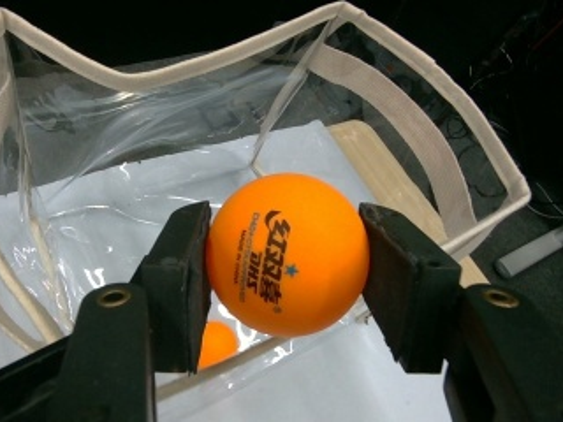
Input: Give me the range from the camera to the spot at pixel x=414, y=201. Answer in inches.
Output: 20.2 inches.
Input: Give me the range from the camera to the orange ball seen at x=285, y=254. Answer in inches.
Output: 2.6 inches.
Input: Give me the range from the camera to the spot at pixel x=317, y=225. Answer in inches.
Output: 2.7 inches.
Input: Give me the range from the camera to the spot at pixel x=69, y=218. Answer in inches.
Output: 13.1 inches.
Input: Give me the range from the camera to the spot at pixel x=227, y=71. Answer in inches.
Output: 9.8 inches.
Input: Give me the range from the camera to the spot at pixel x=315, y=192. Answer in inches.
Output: 3.0 inches.
